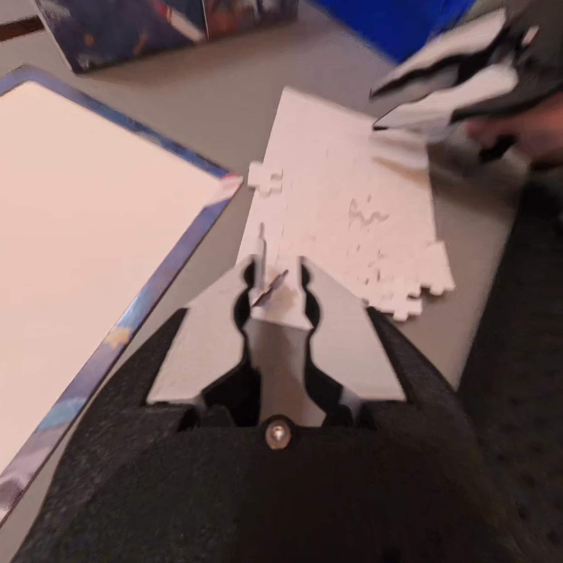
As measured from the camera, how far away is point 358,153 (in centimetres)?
27.2

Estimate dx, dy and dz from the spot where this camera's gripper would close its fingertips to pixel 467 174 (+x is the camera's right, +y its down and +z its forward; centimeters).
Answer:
(24.1, -12.4, 15.3)

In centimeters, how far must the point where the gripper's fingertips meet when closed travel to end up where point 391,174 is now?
20.6

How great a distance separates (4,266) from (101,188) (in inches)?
3.20

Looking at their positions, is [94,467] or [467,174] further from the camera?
[467,174]

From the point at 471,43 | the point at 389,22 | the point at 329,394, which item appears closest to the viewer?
the point at 329,394

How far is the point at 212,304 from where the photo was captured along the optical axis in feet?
0.313

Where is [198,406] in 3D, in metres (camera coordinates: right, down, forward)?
(-0.022, 0.033, 0.062)

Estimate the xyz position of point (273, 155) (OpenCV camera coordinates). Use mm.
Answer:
(-9, -129, 242)

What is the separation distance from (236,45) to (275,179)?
0.206 metres

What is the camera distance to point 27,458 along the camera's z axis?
0.127m

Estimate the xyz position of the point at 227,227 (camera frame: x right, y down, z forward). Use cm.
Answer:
(-4.6, -4.6, 20.2)

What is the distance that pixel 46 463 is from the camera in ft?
0.422

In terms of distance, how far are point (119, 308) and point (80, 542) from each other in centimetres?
14.8

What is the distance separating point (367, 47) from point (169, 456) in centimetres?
52.6

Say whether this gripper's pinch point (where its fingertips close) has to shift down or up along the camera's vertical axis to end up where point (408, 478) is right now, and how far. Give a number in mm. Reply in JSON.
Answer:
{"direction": "down", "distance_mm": 52}

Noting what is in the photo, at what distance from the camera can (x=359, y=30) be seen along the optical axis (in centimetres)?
34.7

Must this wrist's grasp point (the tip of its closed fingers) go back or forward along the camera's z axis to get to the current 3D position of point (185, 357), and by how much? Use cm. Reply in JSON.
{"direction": "back", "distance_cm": 7.9}

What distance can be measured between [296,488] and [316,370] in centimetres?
3.0

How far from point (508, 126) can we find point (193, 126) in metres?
0.301

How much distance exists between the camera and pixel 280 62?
0.978 ft

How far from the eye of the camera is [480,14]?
0.647 ft

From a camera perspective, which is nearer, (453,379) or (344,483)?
(344,483)

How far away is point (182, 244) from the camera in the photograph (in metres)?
0.187

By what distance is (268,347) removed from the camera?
0.576 feet

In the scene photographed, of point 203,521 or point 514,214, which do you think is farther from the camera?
point 514,214

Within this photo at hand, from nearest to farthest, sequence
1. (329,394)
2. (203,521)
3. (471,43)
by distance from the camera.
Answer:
(203,521), (329,394), (471,43)
